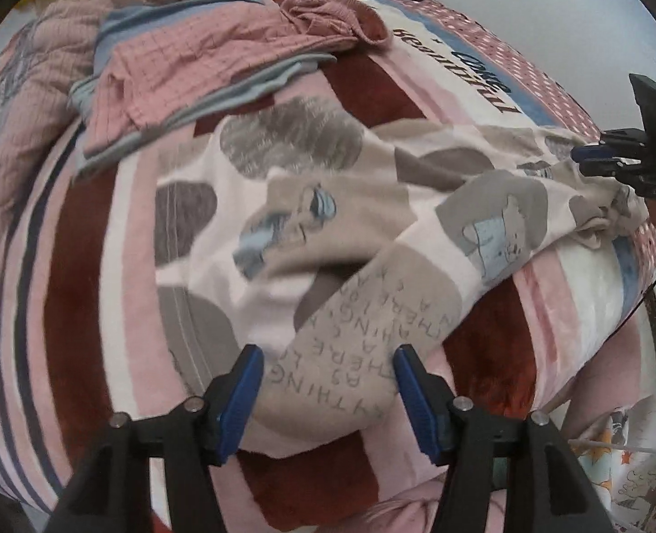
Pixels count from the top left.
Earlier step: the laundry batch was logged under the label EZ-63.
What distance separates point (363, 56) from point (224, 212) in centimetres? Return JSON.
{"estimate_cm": 28.6}
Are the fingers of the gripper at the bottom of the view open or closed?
Open, with the fingers apart
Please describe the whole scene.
A light cloth with grey and beige patches, cartoon animals and printed lettering lies crumpled on a striped fabric surface in pink, dark red, white and blue. Folded pink and blue-grey cloths sit at the upper left. A black gripper with blue fingertips reaches in from the bottom, and another black gripper is at the right edge by the end of the patterned cloth.
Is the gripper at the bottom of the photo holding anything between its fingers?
No, nothing is clearly held between its two blue-tipped fingers, which are over the fabric.
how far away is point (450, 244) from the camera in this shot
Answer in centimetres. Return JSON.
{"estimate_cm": 13.3}
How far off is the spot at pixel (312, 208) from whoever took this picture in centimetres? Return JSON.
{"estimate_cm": 14.0}
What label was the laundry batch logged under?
EZ-63
